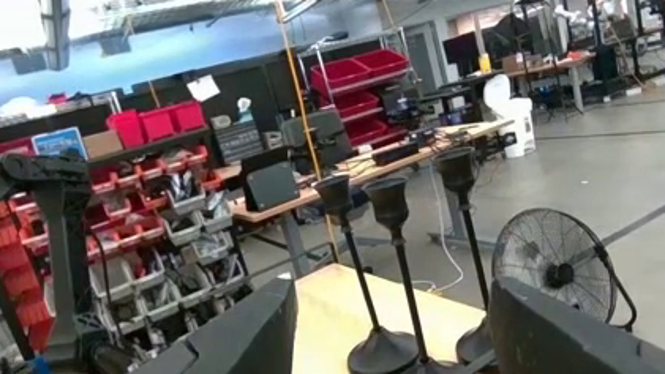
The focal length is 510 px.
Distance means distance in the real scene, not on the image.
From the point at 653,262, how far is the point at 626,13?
375.6cm

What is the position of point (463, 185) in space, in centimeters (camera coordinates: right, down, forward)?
(9.8, -0.1, 38.1)

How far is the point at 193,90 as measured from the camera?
482.6 cm

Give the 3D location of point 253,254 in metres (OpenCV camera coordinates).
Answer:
(-0.660, 0.571, 4.268)

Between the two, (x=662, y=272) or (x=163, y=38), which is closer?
(x=662, y=272)

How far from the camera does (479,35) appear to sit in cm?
517.2

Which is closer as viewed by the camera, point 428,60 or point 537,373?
point 537,373

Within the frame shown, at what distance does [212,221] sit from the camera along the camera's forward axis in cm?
236.9

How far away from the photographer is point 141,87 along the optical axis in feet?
15.38

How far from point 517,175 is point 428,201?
3.050 feet

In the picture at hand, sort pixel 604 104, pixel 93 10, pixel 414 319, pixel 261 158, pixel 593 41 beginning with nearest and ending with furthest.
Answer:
pixel 414 319 < pixel 261 158 < pixel 93 10 < pixel 593 41 < pixel 604 104

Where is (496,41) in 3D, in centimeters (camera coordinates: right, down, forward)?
(166.8, -147.0, 523.0)

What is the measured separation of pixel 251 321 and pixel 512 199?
13.771ft

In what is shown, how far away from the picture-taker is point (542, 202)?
12.461ft

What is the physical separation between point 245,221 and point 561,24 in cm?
434.7

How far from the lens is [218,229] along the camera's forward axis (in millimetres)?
2390

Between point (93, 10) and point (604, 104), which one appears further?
point (604, 104)

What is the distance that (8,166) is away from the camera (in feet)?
2.21

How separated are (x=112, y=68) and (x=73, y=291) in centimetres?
458.4

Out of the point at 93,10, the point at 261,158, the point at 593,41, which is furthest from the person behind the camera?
the point at 593,41

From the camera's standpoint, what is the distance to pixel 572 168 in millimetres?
4451

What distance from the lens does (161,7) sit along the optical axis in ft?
15.50

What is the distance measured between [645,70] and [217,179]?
517.7 centimetres
